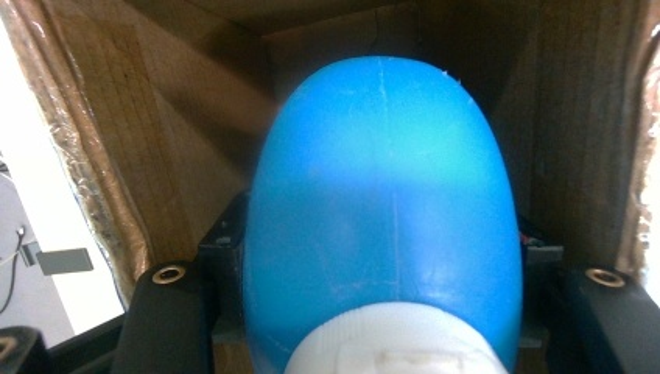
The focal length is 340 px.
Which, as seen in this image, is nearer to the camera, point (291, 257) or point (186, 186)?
point (291, 257)

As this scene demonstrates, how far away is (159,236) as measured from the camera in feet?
0.224

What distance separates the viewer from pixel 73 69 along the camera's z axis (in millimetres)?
62

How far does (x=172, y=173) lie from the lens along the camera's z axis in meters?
0.089

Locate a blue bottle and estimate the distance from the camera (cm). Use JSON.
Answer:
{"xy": [382, 211], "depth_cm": 6.5}

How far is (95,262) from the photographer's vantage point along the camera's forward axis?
28.2 cm

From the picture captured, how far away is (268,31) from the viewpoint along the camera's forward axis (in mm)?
191

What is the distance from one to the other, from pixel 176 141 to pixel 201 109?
2.2cm

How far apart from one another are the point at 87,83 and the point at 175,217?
1.22 inches

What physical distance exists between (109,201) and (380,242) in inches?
2.12

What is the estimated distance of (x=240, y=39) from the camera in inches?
6.27

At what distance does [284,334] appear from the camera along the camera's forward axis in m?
0.065

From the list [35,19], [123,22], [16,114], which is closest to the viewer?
[35,19]

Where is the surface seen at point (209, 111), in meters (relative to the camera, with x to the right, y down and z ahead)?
(-0.042, -0.026, 0.117)

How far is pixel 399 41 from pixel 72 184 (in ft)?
0.592

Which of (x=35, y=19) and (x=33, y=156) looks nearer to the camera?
(x=35, y=19)

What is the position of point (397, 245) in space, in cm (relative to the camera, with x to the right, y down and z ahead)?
(1.3, 1.1, 6.3)

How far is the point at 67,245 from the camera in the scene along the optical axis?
279 mm

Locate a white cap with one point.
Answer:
[389, 346]
